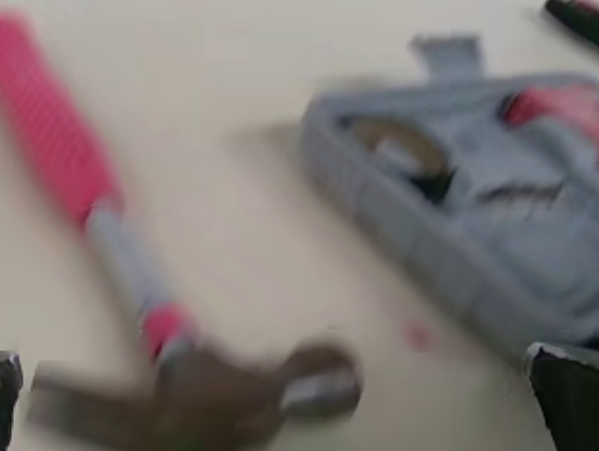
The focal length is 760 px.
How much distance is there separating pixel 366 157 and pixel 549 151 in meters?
0.107

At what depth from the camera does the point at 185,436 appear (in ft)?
0.466

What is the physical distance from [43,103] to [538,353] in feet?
0.505

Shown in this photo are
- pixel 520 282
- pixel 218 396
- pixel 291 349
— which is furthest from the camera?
pixel 520 282

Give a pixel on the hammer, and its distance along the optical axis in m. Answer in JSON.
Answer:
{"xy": [218, 403], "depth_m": 0.145}

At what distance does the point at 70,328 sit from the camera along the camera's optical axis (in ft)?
0.532

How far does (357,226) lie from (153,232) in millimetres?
66

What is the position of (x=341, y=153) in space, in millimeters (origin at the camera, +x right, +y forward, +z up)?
(13, 240, 22)

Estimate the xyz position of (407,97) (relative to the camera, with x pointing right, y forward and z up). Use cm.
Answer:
(4.0, 29.4, 4.7)

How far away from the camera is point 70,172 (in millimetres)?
191

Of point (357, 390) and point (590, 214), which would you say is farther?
point (590, 214)

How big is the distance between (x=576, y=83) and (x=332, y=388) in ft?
0.839

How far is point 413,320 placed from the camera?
21.2cm

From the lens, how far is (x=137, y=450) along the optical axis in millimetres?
140

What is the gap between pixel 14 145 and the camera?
20.6 centimetres

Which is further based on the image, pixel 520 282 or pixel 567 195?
pixel 567 195

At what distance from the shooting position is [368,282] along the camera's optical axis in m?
0.219

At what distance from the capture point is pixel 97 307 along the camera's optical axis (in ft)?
0.558
